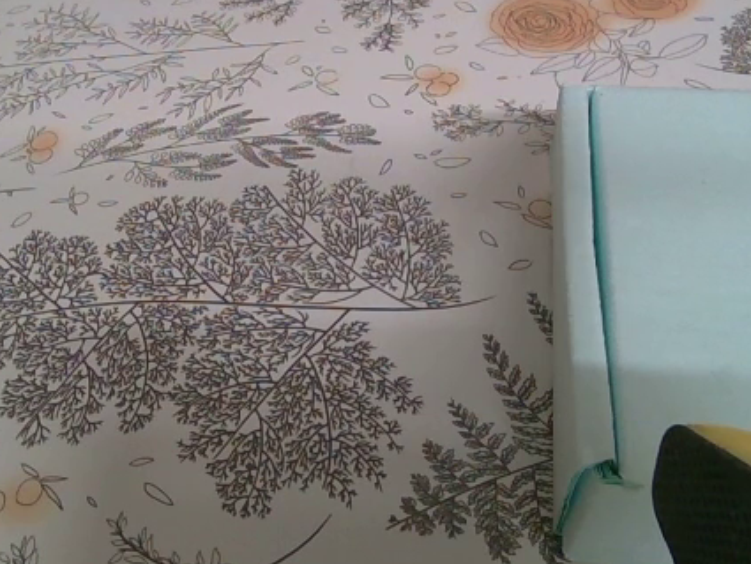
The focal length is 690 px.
Estimate how much forward motion is left before the fingertips draw even with the teal box seen at [723, 297]. Report lengths in mm.
About 42 mm, forward only.

Need to know: does aligning with the teal box seen at [723, 297] require a leftward move of the jaws?
No.

